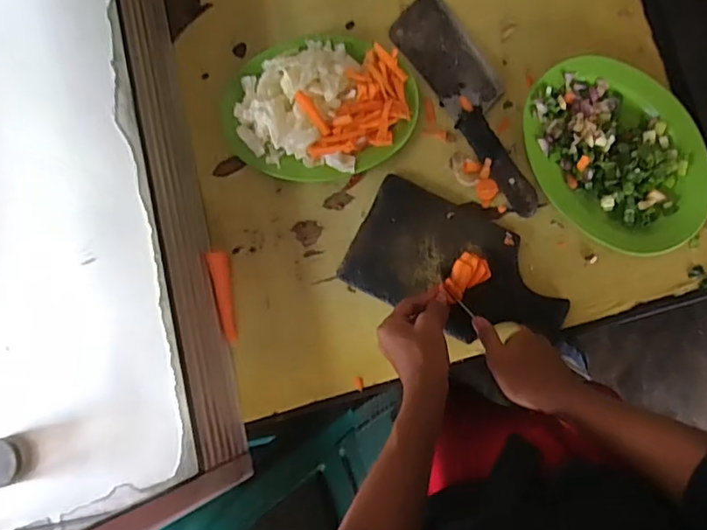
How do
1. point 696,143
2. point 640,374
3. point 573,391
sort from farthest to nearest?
point 640,374 > point 696,143 > point 573,391

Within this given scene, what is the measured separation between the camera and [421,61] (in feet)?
2.279

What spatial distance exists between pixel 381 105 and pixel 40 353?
49.5 cm

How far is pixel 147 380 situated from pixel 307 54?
0.463 metres

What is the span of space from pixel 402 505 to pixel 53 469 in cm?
51.0

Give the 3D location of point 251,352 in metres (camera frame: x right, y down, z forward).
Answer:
(-0.121, 0.111, 0.721)

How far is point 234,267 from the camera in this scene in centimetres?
73.3

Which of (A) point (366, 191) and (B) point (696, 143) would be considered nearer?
(B) point (696, 143)

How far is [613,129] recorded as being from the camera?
1.956 feet

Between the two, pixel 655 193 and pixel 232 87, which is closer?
pixel 655 193

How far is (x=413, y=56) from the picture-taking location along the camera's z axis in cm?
70.0

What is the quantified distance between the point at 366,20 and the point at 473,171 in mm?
257

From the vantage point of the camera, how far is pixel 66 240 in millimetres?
763

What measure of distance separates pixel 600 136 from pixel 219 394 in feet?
1.763

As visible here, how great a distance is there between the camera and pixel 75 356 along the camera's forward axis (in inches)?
28.93

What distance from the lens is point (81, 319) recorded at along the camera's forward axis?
744 mm

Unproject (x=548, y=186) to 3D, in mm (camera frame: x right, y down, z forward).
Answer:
(231, -93, 618)

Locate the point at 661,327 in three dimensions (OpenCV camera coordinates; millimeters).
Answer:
(801, 162, 1294)

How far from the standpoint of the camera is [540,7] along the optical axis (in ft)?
2.163

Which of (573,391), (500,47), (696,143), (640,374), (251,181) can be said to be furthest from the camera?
(640,374)

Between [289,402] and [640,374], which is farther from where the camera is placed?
[640,374]

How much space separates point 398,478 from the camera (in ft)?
1.301

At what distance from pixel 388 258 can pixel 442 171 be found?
0.413 ft
